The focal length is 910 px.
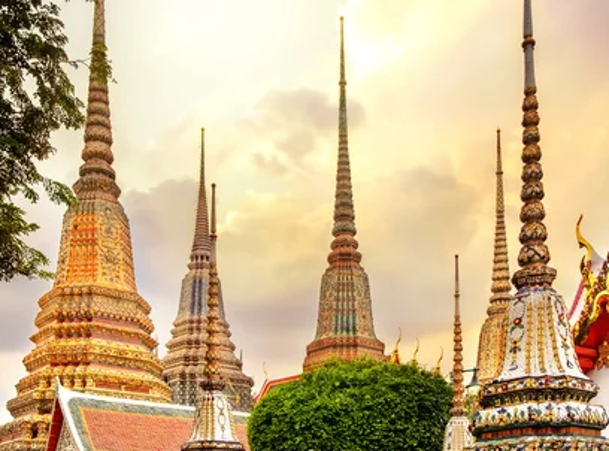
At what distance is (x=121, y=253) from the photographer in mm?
34297

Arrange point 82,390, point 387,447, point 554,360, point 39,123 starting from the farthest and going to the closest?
point 82,390 > point 387,447 > point 39,123 > point 554,360

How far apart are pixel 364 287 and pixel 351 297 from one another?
1.03 m

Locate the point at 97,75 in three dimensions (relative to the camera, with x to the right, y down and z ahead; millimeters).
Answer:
(-2528, -1834, 11068)

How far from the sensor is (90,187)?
34417 millimetres

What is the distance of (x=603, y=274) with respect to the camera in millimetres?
11317

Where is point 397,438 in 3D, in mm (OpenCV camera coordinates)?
(2211, 5043, 21733)

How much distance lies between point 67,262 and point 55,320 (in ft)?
7.34

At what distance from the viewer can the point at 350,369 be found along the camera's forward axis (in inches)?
920

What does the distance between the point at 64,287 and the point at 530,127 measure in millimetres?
26957

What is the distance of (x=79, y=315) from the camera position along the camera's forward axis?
32049mm

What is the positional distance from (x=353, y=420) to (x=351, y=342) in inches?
692

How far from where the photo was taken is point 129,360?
32040 mm

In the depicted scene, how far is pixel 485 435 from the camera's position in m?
7.32

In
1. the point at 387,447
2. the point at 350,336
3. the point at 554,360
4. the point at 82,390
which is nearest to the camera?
the point at 554,360

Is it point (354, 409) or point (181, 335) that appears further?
point (181, 335)

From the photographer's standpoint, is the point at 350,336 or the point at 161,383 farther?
the point at 350,336

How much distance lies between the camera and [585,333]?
37.8 ft

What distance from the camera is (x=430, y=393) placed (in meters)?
22.5

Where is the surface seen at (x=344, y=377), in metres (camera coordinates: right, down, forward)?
(0.99, 3.79, 22.90)

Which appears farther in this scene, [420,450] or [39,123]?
[420,450]

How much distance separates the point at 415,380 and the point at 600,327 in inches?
450

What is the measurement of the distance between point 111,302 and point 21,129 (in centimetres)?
2268
